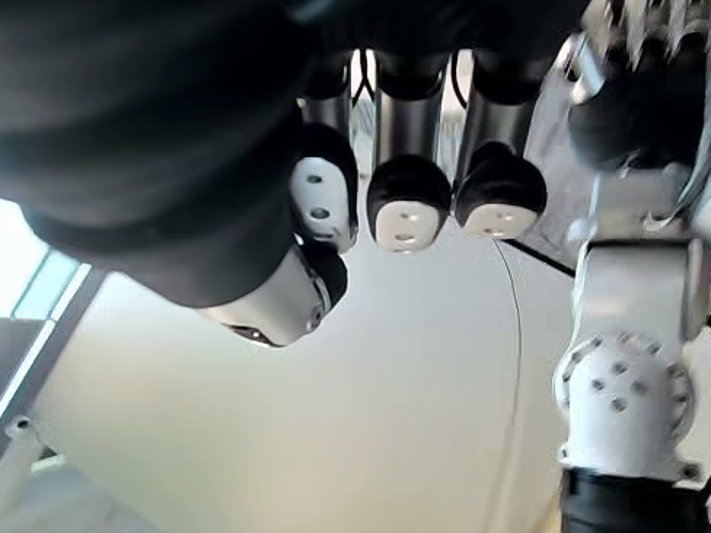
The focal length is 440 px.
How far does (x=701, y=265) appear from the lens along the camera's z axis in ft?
0.958

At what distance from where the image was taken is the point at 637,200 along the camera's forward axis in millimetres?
310

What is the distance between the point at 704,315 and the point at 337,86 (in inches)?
12.30

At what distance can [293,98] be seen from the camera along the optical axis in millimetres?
65

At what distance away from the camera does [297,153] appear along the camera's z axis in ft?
0.246

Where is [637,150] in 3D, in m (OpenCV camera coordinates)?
(0.199, -0.081, 0.309)

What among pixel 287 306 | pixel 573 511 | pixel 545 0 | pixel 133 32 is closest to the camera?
pixel 133 32

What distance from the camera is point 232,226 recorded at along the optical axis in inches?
2.79

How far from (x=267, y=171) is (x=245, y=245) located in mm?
14

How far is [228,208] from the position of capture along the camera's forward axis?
0.224ft

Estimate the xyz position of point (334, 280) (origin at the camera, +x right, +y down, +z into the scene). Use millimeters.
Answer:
(-5, 4, 114)

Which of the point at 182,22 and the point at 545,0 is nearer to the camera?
the point at 182,22

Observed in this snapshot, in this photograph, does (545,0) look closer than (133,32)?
No

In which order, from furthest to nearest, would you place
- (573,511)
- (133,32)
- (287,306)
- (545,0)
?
1. (573,511)
2. (287,306)
3. (545,0)
4. (133,32)

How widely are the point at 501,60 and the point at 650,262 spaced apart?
28.4cm

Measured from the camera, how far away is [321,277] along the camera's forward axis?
11.0cm

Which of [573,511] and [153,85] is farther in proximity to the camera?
[573,511]

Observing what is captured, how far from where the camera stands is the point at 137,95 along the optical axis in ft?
0.172

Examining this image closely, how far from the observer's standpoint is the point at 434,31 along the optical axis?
2.81 inches

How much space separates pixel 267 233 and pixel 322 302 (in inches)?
1.46

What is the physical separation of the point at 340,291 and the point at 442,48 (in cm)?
6.2

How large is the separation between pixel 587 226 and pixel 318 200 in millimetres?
303

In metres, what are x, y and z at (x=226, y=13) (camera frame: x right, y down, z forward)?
(-0.014, -0.028, 0.052)
